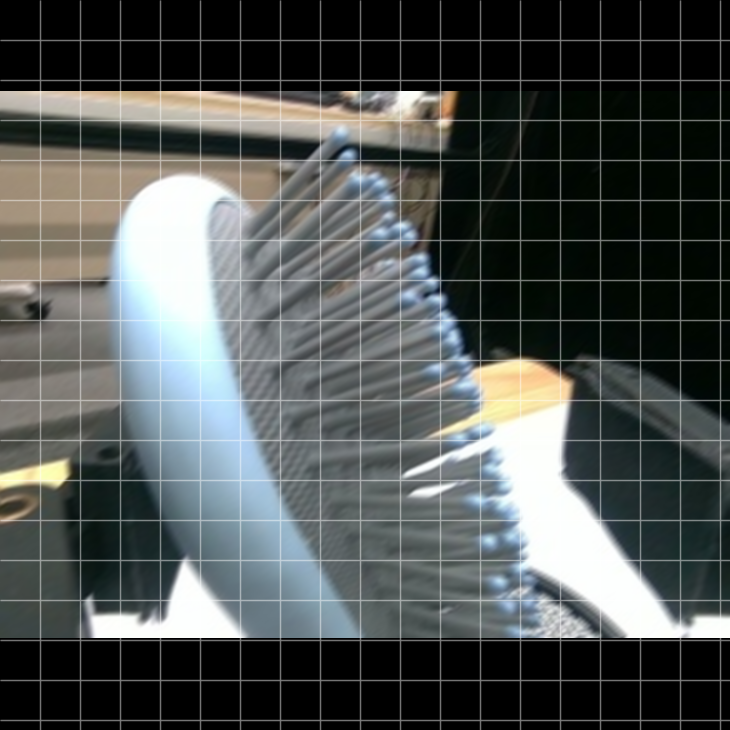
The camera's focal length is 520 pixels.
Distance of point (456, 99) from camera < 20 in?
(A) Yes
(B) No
B

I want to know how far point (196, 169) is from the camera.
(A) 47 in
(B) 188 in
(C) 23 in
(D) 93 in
A

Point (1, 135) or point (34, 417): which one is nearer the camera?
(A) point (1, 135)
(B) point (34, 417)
A

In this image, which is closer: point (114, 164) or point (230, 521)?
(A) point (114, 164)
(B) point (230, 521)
B

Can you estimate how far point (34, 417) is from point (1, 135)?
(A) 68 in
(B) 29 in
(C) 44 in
B

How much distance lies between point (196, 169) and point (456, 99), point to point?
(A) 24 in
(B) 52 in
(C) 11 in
A

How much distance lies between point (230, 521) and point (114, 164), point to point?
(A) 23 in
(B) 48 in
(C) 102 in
B

